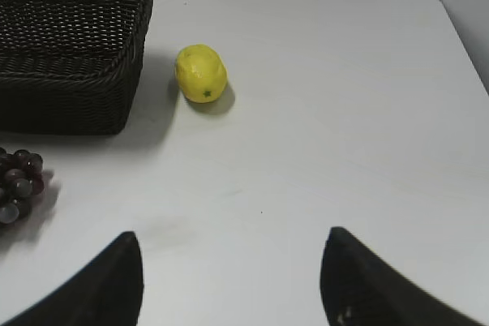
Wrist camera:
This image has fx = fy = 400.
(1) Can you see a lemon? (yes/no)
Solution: yes
